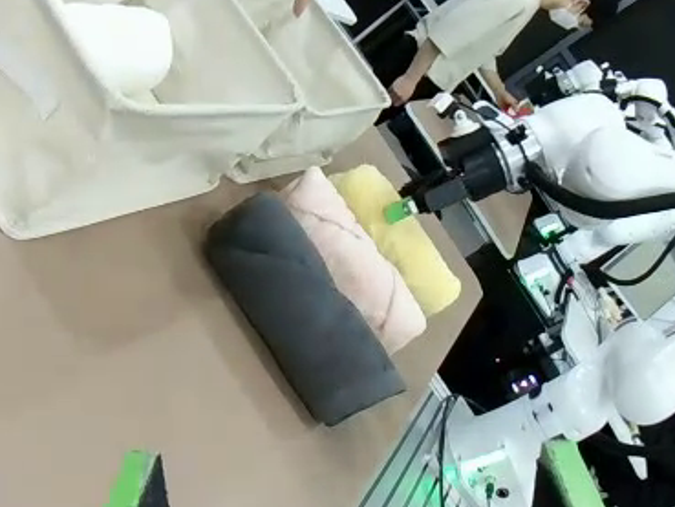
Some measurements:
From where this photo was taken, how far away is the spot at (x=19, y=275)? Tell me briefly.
Maybe 40.9 centimeters.
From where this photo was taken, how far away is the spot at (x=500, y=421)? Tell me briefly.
Maybe 104.3 centimeters.
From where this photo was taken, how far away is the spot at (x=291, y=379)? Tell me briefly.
Maybe 56.9 centimeters.
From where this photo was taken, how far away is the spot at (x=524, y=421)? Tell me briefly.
Maybe 100.6 centimeters.
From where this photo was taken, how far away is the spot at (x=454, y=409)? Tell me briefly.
Maybe 118.2 centimeters.
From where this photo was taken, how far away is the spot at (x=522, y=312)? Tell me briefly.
Maybe 205.1 centimeters.
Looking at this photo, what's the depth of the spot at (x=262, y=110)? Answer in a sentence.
I'd say 52.5 centimeters.
